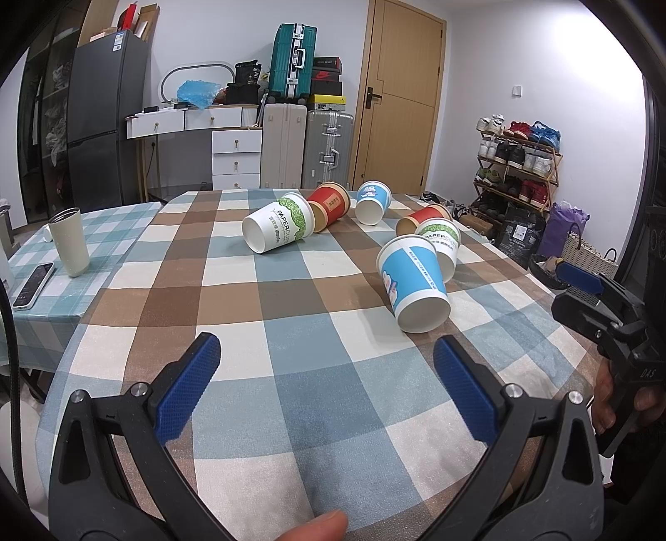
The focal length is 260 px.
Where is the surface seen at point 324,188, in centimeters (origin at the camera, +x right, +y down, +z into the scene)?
(-0.5, -13.0, 44.2)

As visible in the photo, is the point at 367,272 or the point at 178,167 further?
the point at 178,167

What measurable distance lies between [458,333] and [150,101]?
2462mm

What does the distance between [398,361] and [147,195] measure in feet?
6.826

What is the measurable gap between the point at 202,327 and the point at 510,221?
180.2cm

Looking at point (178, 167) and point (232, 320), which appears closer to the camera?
point (232, 320)

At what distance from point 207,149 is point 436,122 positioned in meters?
2.349

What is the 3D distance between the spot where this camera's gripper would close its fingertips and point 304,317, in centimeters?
12.0

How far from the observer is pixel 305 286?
29.2 centimetres

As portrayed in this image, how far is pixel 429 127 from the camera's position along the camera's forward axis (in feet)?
7.722

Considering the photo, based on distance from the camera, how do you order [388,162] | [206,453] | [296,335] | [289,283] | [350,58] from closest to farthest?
[206,453] → [296,335] → [289,283] → [350,58] → [388,162]

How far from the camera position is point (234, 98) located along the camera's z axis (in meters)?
1.415

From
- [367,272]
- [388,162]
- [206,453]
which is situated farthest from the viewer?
[388,162]

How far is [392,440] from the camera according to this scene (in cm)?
14.2

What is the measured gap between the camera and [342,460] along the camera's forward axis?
0.128 metres

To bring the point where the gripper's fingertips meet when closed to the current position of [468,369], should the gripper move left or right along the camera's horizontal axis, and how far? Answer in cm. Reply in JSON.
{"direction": "right", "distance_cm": 5.4}

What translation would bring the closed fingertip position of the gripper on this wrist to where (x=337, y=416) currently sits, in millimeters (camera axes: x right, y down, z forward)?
(8, 76, 28)

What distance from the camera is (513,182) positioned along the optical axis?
1496 mm

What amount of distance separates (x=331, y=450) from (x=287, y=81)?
1.911 m

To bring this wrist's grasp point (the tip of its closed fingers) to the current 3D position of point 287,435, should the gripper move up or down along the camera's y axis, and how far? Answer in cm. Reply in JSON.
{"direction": "down", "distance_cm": 8.2}

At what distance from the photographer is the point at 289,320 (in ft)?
0.792

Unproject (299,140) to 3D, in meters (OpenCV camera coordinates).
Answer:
(-0.191, -0.845, 1.651)

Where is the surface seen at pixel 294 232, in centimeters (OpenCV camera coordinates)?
(-4.5, -4.1, 35.1)

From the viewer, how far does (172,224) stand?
1.313 ft

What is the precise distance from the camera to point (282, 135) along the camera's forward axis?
5.240 ft

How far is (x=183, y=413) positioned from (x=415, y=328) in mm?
218

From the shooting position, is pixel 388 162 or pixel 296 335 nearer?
pixel 296 335
